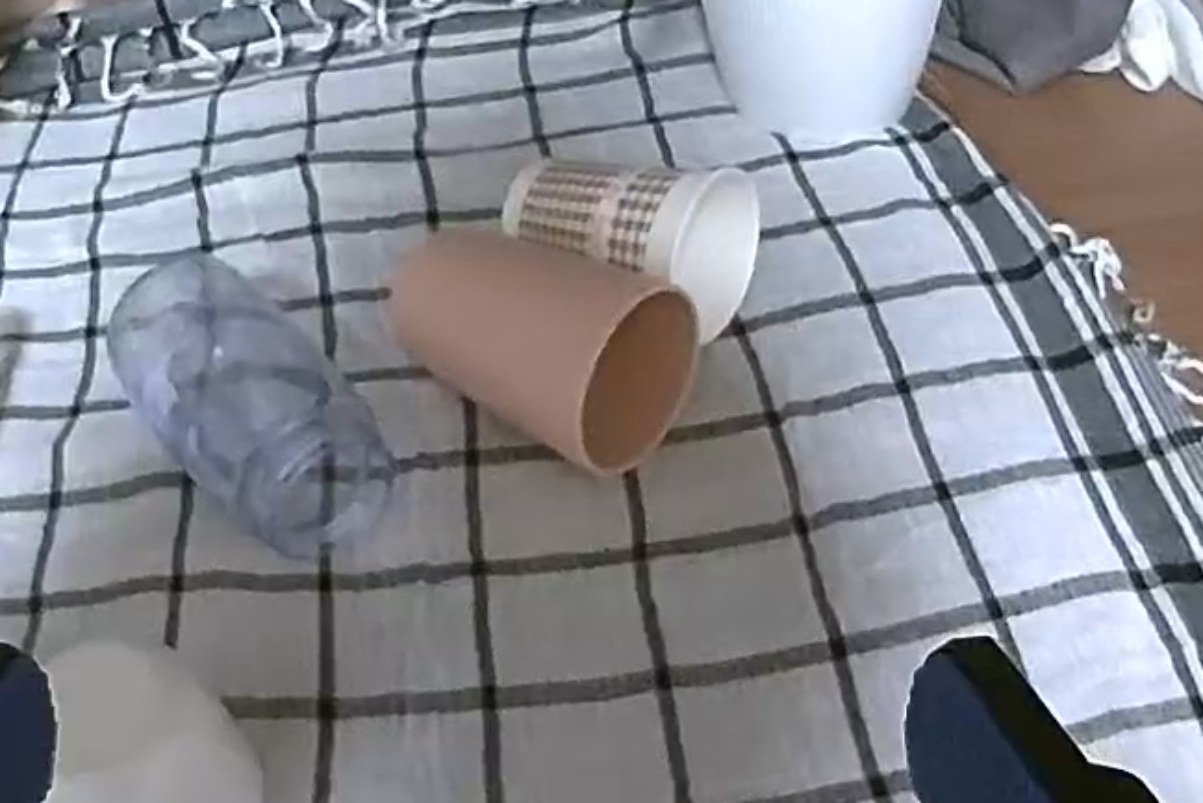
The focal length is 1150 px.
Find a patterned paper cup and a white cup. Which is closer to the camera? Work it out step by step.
Patterned paper cup: pixel (683, 227), depth ≈ 42.9 cm
White cup: pixel (158, 789), depth ≈ 29.9 cm
Comparison: 29.9 < 42.9
Closer: white cup
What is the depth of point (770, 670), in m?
0.356
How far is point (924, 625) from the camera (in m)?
0.357
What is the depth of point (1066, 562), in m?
0.364
